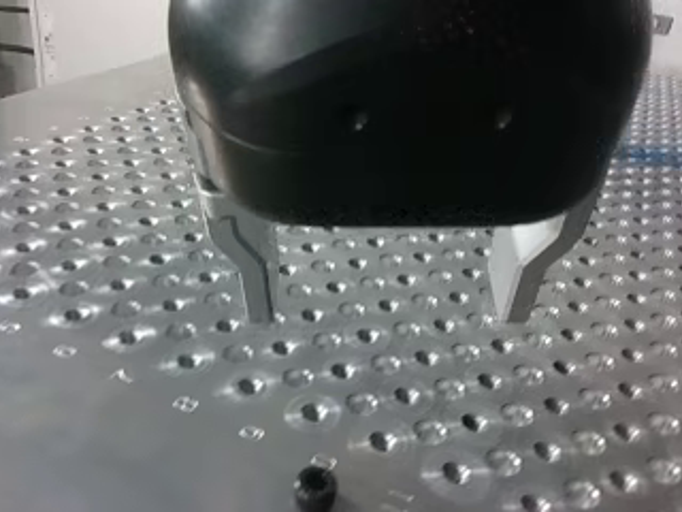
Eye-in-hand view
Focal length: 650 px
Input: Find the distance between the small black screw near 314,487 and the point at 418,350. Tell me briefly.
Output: Best guess: 66 millimetres.
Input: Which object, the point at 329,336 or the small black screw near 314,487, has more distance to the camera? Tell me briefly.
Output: It would be the point at 329,336.
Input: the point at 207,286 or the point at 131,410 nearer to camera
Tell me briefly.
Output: The point at 131,410, by the look of it.
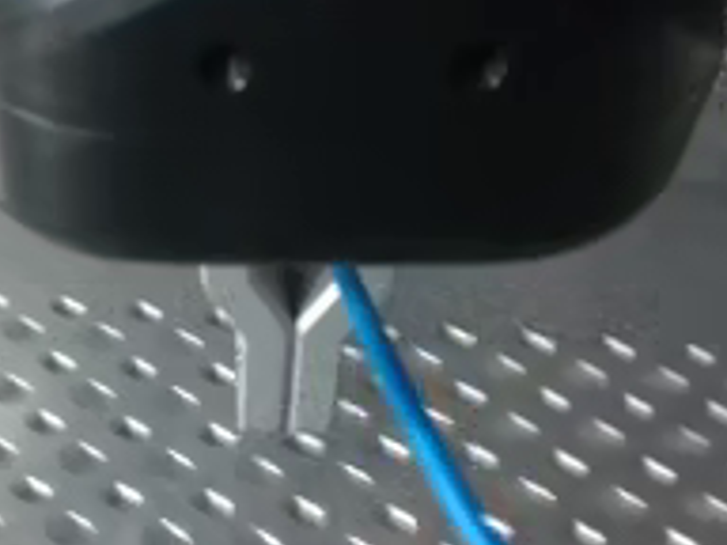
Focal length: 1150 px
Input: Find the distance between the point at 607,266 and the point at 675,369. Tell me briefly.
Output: Best guess: 40 millimetres.
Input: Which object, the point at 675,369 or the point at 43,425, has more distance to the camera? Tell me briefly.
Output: It would be the point at 675,369.
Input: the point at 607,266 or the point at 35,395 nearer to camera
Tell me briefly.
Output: The point at 35,395, by the look of it.
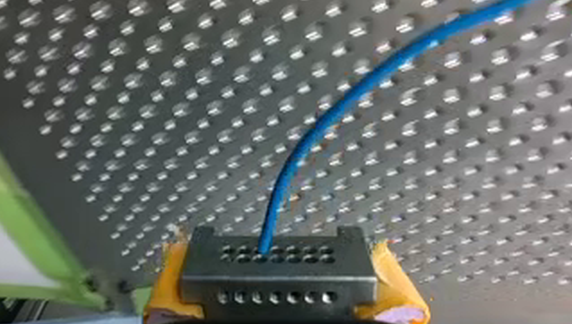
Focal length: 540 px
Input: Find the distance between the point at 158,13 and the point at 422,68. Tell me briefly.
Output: Best guess: 125 millimetres.
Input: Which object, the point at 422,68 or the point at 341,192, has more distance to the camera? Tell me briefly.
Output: It would be the point at 341,192.
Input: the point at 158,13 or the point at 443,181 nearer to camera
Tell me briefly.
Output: The point at 158,13, by the look of it.
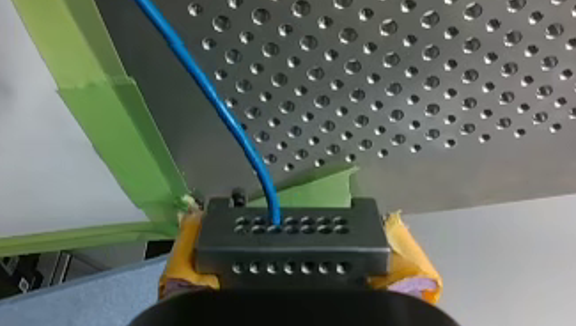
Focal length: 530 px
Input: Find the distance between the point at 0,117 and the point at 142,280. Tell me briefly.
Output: Best guess: 159 millimetres.
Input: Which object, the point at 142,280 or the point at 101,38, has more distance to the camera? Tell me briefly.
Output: It would be the point at 142,280.
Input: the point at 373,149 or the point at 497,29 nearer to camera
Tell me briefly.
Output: The point at 497,29, by the look of it.
